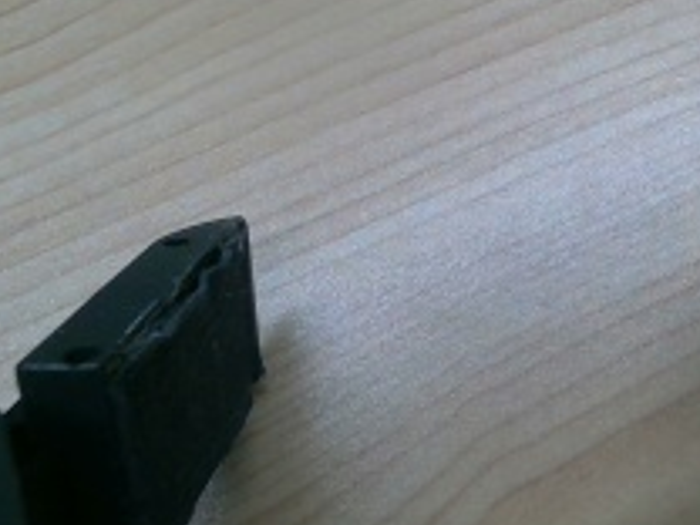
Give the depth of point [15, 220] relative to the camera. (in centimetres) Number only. 12.1
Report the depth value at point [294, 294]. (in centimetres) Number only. 11.0
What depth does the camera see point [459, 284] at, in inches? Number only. 4.2
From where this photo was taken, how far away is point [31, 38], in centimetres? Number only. 13.8
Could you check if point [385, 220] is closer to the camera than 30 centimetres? Yes
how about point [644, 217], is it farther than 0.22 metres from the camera No
